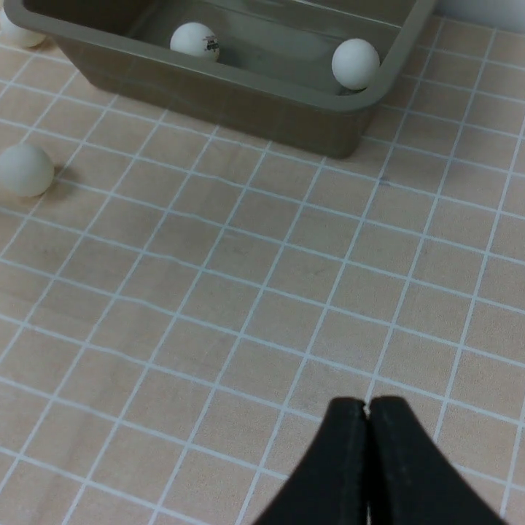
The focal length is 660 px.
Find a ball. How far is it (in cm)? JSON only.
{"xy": [355, 60], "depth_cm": 54.0}
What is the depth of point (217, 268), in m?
0.474
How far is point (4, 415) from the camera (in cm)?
41.9
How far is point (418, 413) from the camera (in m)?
0.417
